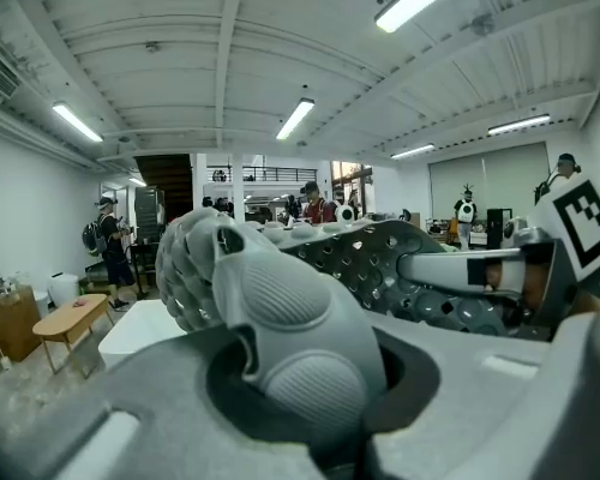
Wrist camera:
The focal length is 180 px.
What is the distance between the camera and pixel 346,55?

1.27 m, roughly.

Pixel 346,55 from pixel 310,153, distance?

Close to 2.83 m.

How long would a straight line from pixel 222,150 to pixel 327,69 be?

About 2.61 m apart.

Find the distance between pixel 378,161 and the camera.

4.86 m from the camera.

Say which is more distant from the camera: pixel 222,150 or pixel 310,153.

I'd go with pixel 310,153.

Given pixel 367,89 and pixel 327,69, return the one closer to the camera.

Looks like pixel 327,69.

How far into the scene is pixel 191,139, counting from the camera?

About 2.99 m from the camera.

